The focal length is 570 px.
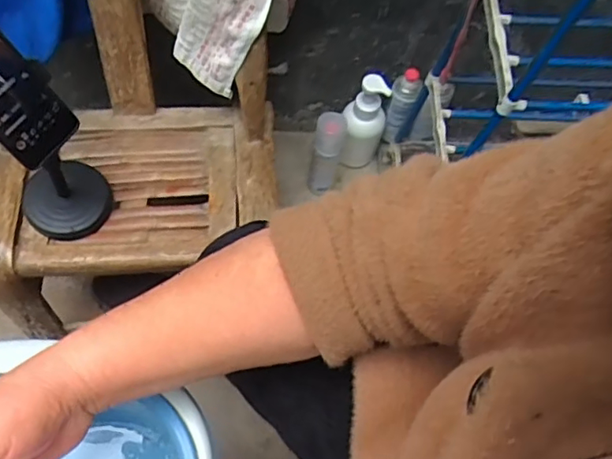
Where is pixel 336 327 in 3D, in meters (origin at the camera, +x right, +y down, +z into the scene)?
(0.019, 0.063, 0.354)

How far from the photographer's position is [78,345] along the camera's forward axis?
32.2 centimetres

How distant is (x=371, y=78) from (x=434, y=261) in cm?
73.1

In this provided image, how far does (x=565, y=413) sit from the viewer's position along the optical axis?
0.184m

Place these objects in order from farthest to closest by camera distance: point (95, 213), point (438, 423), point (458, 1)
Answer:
point (458, 1)
point (95, 213)
point (438, 423)

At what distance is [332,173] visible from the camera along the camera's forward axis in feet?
3.516

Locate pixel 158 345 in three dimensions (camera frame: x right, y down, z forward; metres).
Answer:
(-0.089, 0.071, 0.332)

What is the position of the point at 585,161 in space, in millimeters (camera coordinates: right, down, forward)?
(117, -27, 249)

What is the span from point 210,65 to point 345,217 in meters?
0.484

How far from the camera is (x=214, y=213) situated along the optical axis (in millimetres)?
774

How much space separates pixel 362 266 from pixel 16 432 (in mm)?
212

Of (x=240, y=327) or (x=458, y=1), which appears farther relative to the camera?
(x=458, y=1)

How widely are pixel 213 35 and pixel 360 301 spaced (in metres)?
0.518

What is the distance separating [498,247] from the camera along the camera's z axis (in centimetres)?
28.0

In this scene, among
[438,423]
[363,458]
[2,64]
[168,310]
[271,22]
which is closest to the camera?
[438,423]

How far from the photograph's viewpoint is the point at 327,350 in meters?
0.363

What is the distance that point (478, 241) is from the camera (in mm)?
287

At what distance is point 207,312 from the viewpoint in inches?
13.34

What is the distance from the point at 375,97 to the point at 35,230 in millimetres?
624

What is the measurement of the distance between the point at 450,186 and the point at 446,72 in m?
0.734

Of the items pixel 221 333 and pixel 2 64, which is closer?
pixel 221 333

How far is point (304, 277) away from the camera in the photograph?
34.6 centimetres

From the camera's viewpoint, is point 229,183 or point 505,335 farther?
point 229,183
